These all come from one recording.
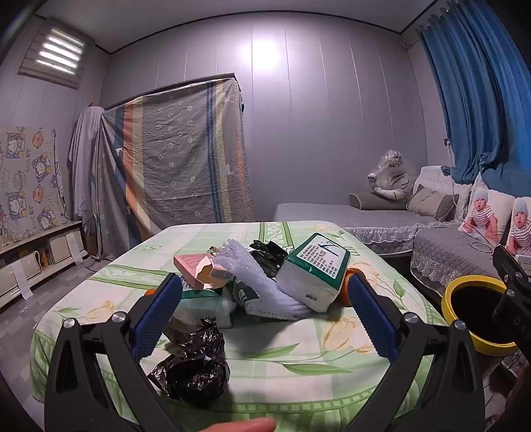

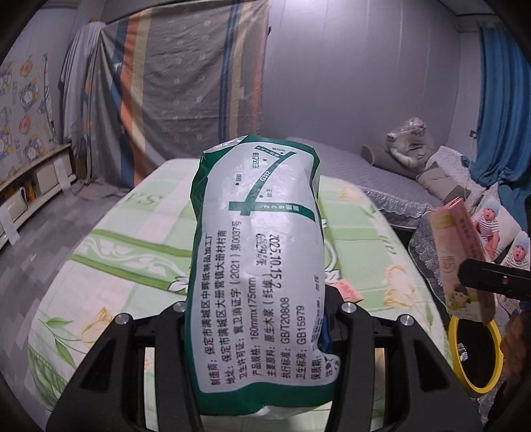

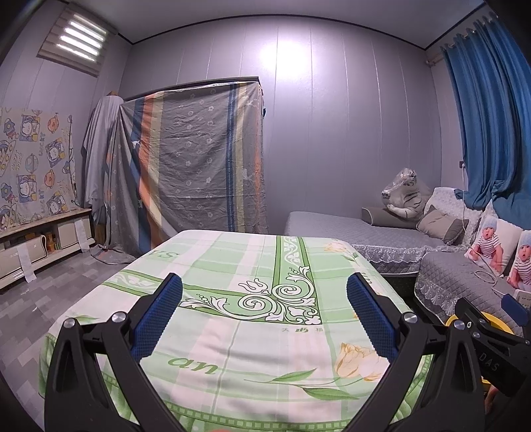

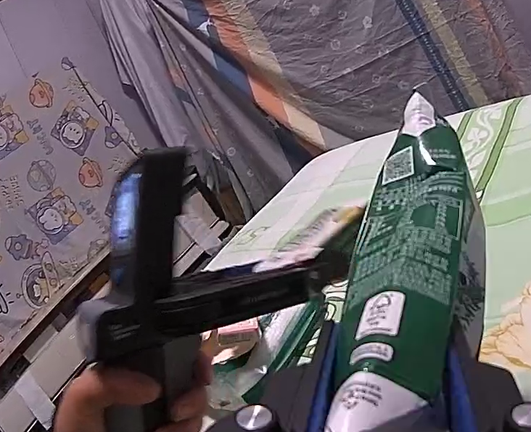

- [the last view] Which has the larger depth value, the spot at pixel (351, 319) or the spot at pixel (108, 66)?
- the spot at pixel (108, 66)
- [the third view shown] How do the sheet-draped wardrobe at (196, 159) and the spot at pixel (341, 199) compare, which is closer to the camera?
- the sheet-draped wardrobe at (196, 159)
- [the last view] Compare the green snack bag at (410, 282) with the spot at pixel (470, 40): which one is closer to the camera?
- the green snack bag at (410, 282)
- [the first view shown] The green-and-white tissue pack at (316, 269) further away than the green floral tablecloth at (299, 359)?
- yes
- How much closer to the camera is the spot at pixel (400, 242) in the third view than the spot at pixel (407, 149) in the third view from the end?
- 0.32 meters
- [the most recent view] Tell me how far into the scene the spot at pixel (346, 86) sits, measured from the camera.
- 1.72 meters
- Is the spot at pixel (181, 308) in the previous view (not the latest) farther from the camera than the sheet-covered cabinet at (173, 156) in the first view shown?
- no
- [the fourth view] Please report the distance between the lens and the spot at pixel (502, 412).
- 0.07 meters
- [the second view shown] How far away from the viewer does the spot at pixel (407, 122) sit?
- 1.41 meters
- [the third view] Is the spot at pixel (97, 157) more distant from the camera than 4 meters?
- no
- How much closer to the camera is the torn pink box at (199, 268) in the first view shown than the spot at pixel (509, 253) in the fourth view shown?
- 0.08 meters
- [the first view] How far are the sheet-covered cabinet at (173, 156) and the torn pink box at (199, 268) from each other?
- 1.53 meters
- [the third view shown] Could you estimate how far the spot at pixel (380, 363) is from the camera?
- 0.20 meters
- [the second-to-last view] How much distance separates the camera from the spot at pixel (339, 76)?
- 1.79 meters
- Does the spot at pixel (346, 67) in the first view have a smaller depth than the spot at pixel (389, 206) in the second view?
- no
